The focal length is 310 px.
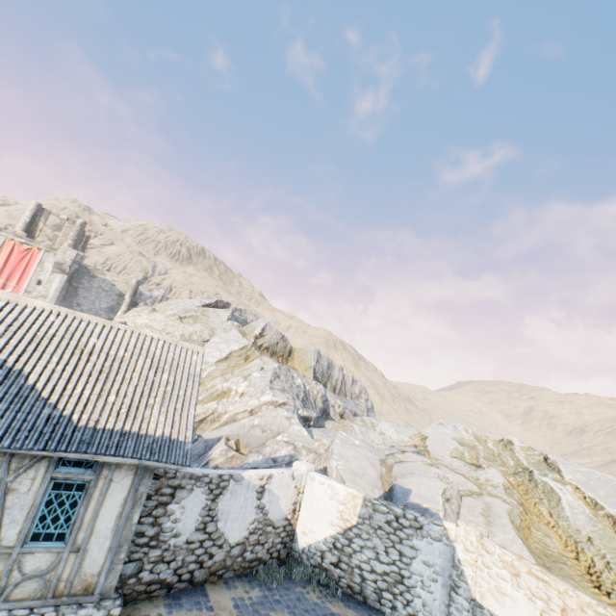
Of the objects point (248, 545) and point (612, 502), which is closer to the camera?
point (248, 545)

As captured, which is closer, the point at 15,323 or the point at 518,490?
the point at 15,323

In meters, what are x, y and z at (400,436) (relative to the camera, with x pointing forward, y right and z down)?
(21.56, 6.50, 9.00)

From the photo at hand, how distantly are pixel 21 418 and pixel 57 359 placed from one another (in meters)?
1.62

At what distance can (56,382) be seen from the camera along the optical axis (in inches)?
291

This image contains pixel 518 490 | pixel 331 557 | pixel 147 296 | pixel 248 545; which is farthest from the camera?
pixel 147 296

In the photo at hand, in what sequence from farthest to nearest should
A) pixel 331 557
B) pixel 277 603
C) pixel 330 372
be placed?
pixel 330 372, pixel 331 557, pixel 277 603

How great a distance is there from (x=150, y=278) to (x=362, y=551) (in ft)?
250

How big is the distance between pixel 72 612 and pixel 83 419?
392 centimetres

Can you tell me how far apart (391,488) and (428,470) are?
194 centimetres

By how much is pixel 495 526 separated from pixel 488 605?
11.1ft

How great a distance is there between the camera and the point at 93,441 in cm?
696

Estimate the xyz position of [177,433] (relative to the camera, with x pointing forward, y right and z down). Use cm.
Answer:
(810, -343, 330)

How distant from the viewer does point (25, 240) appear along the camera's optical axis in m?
32.6

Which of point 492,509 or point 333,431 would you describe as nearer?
point 492,509

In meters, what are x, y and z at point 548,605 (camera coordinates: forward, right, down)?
(7.53, 5.87, 7.28)

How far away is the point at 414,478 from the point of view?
1285 centimetres

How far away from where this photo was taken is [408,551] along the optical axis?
32.7 feet

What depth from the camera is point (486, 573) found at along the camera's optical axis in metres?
8.76

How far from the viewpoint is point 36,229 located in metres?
37.3

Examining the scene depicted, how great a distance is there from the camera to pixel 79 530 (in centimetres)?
683

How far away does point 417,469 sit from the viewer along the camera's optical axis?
541 inches

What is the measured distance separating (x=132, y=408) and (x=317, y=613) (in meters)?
7.86
